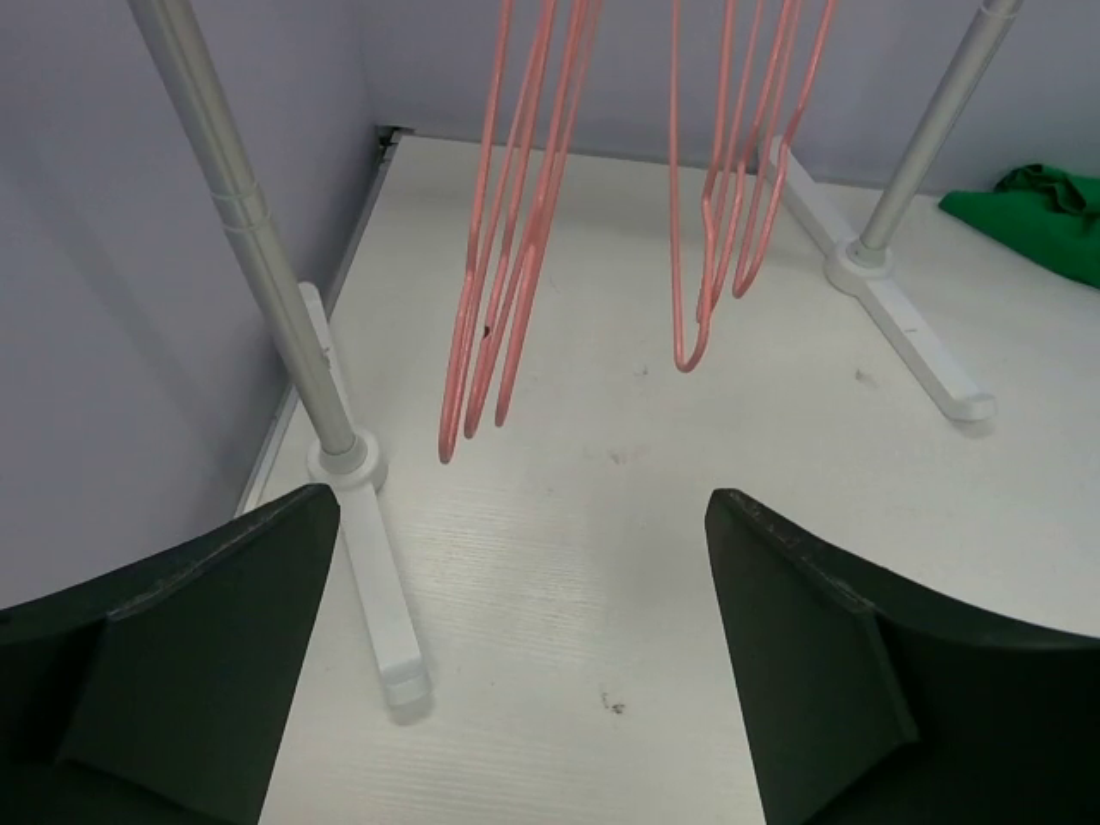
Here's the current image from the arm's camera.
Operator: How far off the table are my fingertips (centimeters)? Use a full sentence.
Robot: To bring its tips level with the table, the hand must descend 34.1 cm.
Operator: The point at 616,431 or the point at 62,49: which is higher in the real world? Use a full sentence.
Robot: Of the point at 616,431 and the point at 62,49, the point at 62,49 is higher.
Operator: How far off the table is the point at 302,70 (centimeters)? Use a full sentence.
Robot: Relative to the table, the height of the point at 302,70 is 14.9 cm.
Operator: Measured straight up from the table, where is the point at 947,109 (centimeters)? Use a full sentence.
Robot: Measured up from the table, the point at 947,109 is at 18.4 cm.
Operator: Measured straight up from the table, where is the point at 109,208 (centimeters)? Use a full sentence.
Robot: The point at 109,208 is 22.5 cm above the table.
